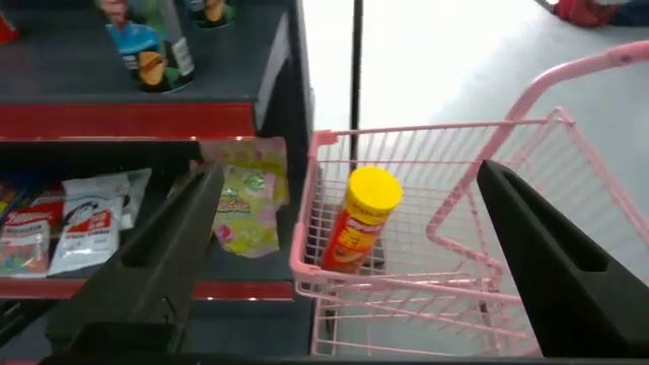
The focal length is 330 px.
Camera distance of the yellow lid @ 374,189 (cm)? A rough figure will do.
Maybe 41 cm.

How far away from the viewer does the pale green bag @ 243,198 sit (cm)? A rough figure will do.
Its depth is about 61 cm.

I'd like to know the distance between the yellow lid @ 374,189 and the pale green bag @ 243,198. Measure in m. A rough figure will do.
0.29 m

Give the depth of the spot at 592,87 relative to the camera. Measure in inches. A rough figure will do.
I'd estimate 82 in.

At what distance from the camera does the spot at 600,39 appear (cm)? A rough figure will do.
It's about 253 cm away.

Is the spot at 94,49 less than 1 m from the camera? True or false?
true

